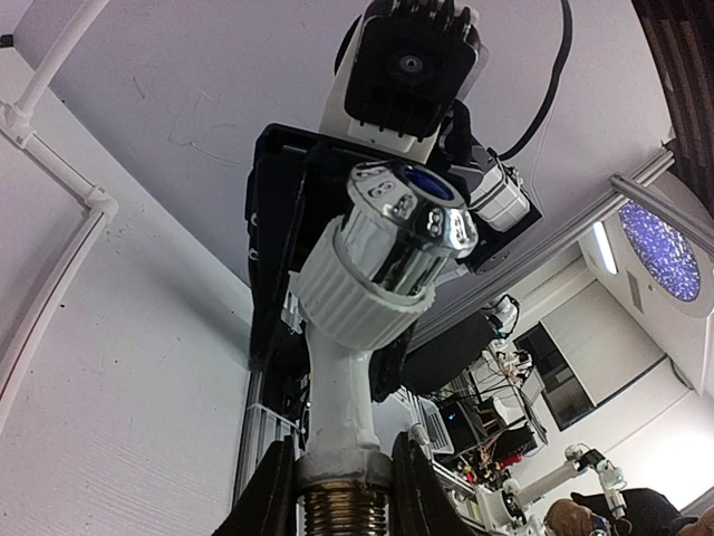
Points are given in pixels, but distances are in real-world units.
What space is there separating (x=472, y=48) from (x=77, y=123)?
0.677 meters

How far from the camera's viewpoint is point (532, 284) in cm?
548.1

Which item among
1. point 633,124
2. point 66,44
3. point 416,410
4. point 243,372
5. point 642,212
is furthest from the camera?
point 642,212

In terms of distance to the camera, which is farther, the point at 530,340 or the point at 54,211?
the point at 530,340

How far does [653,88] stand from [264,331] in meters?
0.894

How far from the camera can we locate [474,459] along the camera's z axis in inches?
114.77

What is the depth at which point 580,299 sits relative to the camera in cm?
499.5

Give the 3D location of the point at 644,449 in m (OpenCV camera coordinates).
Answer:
(3.582, 2.271, 3.219)

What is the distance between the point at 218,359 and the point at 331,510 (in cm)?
49.6

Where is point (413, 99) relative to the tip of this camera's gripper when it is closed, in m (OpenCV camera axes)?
(0.022, -0.108, 0.029)

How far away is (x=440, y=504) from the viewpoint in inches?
2.57

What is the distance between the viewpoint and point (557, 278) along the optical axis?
17.643ft

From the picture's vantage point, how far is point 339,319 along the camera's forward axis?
0.091 metres

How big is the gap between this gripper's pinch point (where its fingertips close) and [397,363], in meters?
0.041

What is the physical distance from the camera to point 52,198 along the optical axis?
398 mm

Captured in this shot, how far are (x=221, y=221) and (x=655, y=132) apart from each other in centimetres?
93.9

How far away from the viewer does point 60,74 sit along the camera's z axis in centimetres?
49.2

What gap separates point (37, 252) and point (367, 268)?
0.445 metres

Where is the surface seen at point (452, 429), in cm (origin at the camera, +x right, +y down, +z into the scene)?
(61.3, 98.3, 201.9)

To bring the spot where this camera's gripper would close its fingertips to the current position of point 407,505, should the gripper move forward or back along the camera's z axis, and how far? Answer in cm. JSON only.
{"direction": "back", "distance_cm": 2.4}

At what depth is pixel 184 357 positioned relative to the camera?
466 mm

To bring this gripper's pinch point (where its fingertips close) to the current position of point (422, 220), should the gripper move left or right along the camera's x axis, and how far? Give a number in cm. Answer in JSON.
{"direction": "right", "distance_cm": 1.7}

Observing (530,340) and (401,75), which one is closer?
(401,75)

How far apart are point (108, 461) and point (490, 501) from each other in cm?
98.9

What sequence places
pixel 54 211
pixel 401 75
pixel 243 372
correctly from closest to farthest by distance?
pixel 401 75, pixel 54 211, pixel 243 372

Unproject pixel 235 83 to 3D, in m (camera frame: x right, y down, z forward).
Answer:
(-0.181, -0.288, 0.554)

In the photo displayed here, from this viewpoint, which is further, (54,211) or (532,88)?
(532,88)
